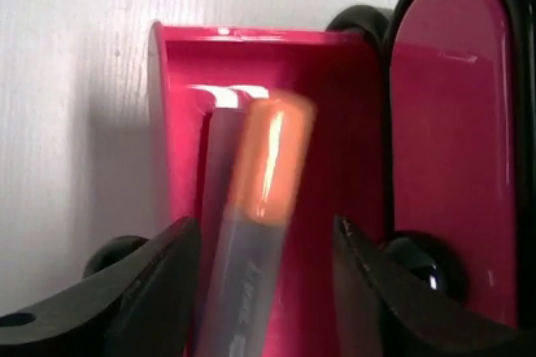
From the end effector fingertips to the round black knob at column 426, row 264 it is 5 cm.
